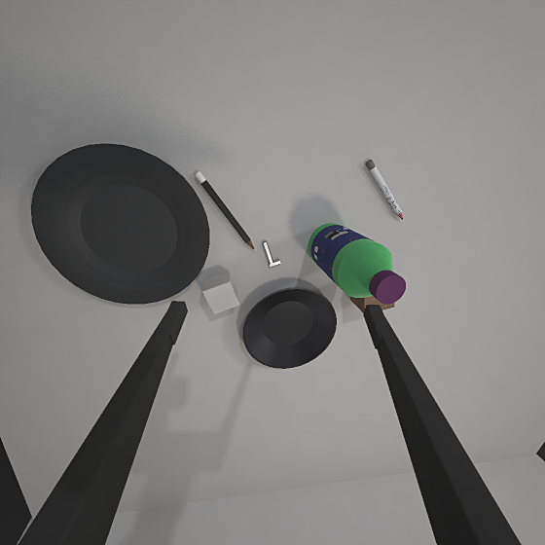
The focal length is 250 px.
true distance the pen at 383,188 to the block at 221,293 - 26.3 cm
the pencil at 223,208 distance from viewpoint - 31.8 cm
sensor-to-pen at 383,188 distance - 34.4 cm
